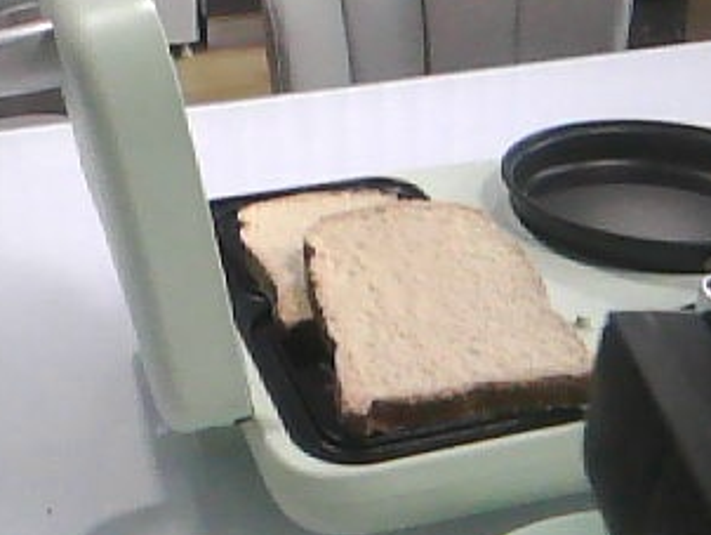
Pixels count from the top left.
Prompt: Can you tell how far pixel (50,41) is from the camera? I need it in cm. No need to be exact.
Response: 38 cm.

Prompt: Guess how far pixel (238,161) is from the lens. I need it in cm. No need to be exact.
Response: 85 cm.

Prompt: Guess how far pixel (229,232) is from the lens. I need it in cm. No need to be exact.
Response: 62 cm.

Prompt: I want the one farther from the camera, pixel (123,514) or pixel (31,333).
Response: Pixel (31,333).

Prompt: Check: pixel (15,239) nearer than 170 cm to camera?
Response: Yep.

Prompt: I'd like the distance from the camera to pixel (700,394). I need it in cm. No need to be exact.
Response: 10 cm.

